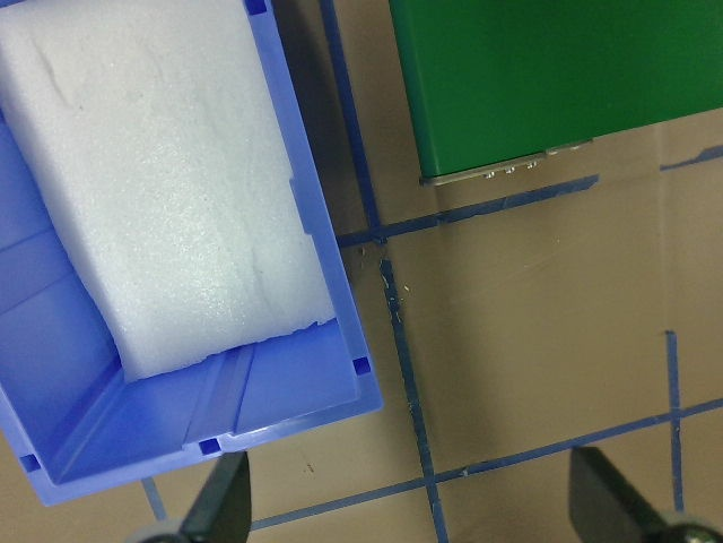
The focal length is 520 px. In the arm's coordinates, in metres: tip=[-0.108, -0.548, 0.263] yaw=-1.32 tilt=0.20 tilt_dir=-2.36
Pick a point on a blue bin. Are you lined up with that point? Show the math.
Blue bin: pixel (86, 432)
Spot straight below the gripper: (363, 315)
Gap right in the image ≈ -0.172 m
Gap up in the image ≈ -0.085 m
Image right, in the arm's axes = (cos(yaw), sin(yaw)) = (cos(-1.32), sin(-1.32)) = (0.248, -0.969)
Image up, in the arm's axes = (-sin(yaw), cos(yaw)) = (0.969, 0.248)
Move = gap right × image right + gap up × image up = -0.172 × (0.248, -0.969) + (-0.085) × (0.969, 0.248) = (-0.125, 0.146) m
Target = tip + move = (-0.108, -0.548) + (-0.125, 0.146) = (-0.233, -0.402) m
Distance to move = √((-0.125)² + 0.146²) = 0.192 m
Lined up (within 0.02 m)? 0.192 ≥ 0.02, so no
